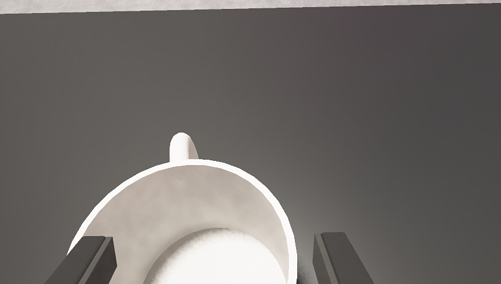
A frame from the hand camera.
Prompt: Which way and how far, horizontally and vertically, to line the fingers up with the point at (84, 19)?
Response: Left: 0.16 m; up: 0.07 m

Prompt: If we only count the gripper's forward direction, how far is the mug from the fingertips?
Response: 0.08 m

Prompt: How far are you from the point at (500, 235)? Measure from the fingertips.
Response: 0.18 m

Prompt: Where does the mug sit, left or right, with respect to the gripper?
Response: Left

Prompt: How far in front of the tool tip does the point at (355, 174) sit along the approach axis, ignoring sideways offset?
Response: 0.11 m

Prompt: Is the point at (355, 174) on the left or right of the gripper as seen in the photo?
Response: Right

Prompt: How much distance separates the camera from the point at (84, 19)?
Response: 0.38 m

